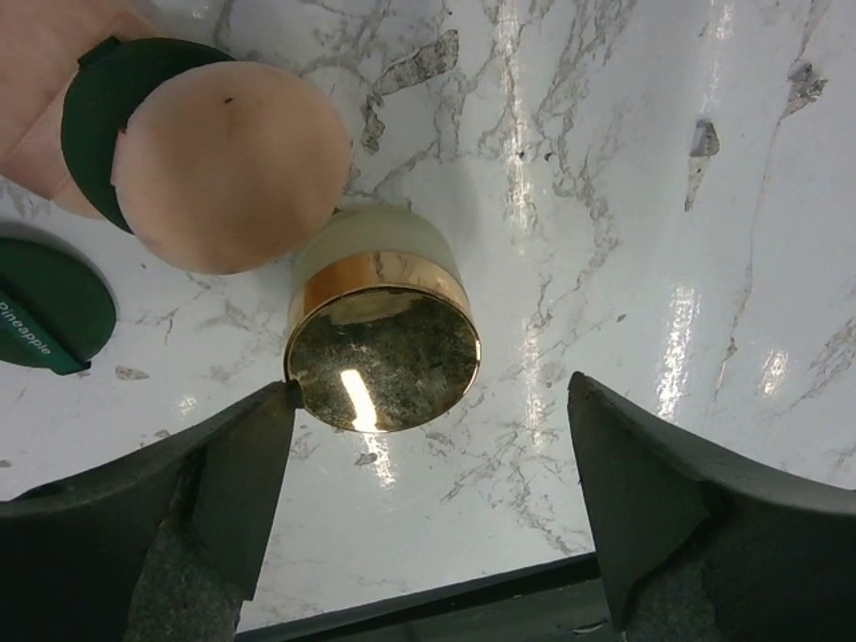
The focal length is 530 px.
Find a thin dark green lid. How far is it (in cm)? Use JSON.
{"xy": [121, 72], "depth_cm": 11.5}
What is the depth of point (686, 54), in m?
0.15
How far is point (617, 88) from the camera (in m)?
0.16
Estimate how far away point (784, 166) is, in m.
0.18
